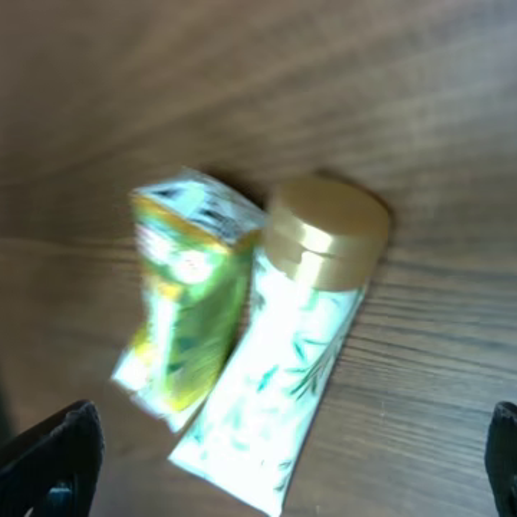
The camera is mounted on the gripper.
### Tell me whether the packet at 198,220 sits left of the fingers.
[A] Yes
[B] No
[A] Yes

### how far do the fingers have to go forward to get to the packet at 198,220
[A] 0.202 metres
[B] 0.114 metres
[B] 0.114 metres

